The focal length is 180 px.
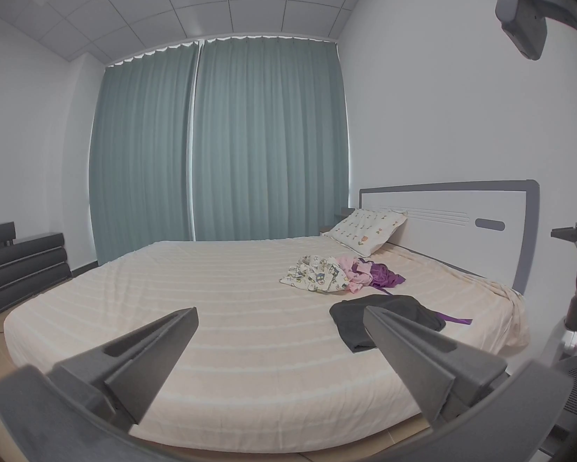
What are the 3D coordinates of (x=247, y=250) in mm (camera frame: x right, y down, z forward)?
(-304, 146, 1319)

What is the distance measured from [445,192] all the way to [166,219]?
2.44 meters

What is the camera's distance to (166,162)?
1.68 meters

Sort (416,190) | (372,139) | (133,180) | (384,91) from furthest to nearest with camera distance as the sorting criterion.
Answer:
(133,180)
(372,139)
(384,91)
(416,190)

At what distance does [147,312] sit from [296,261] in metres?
0.79

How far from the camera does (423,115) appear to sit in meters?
0.85

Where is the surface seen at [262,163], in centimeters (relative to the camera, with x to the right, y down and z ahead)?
(-27.8, -72.6, 185.3)

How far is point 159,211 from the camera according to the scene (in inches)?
69.08

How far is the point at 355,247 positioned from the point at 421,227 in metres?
0.45

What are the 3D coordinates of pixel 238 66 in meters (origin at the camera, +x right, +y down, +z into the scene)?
(-0.572, -1.931, 1.595)

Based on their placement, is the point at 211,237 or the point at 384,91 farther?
the point at 211,237

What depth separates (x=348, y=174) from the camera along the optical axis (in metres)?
2.00

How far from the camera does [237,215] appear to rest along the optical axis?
1.92 meters

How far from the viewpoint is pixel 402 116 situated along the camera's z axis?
1037 mm

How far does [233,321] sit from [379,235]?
3.333ft

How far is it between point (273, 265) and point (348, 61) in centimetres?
236.8

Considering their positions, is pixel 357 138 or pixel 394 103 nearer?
pixel 394 103

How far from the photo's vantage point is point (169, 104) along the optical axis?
1557 mm

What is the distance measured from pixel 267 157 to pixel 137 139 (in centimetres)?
159.8

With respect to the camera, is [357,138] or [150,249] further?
[357,138]

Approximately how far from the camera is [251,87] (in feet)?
5.50

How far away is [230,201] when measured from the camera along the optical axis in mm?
1874

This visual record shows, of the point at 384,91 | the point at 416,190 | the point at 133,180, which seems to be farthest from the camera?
the point at 133,180
